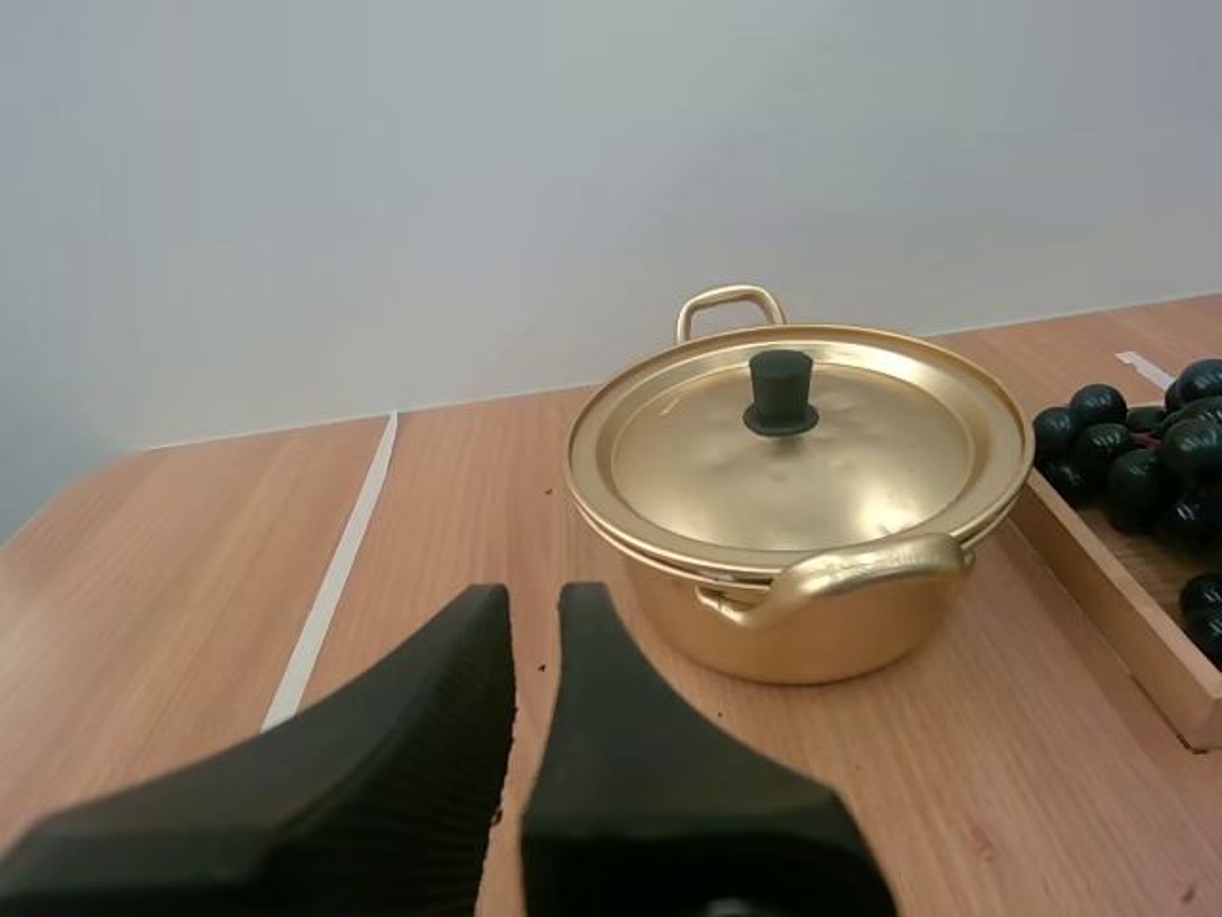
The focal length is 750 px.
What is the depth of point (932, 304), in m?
0.48
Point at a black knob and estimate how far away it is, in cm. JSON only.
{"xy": [781, 392], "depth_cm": 26.7}
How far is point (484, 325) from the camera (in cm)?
47.6
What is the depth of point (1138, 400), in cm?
39.6
